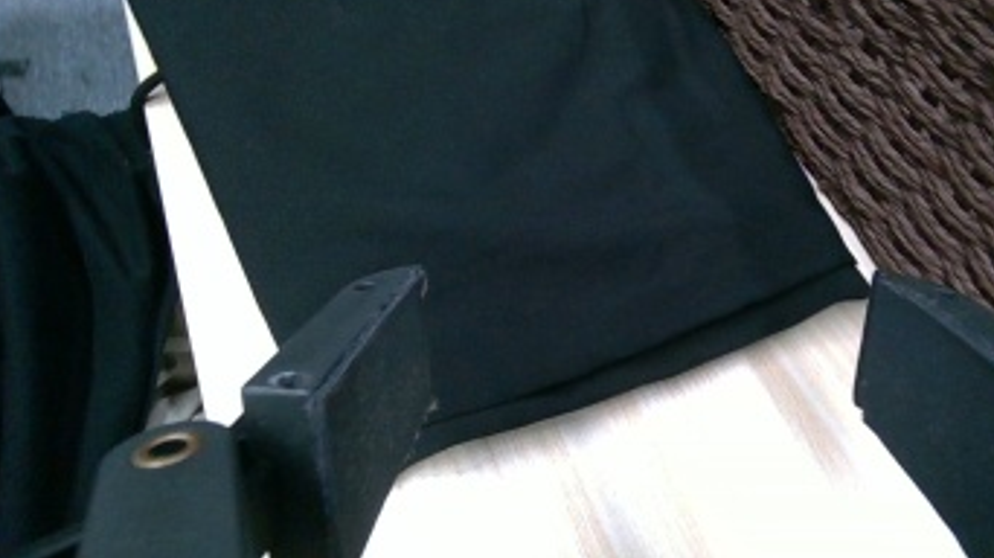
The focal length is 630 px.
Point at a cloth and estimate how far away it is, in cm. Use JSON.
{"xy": [472, 106], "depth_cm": 22.7}
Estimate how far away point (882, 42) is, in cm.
19.5
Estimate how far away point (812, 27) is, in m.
0.22
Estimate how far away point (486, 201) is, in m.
0.21
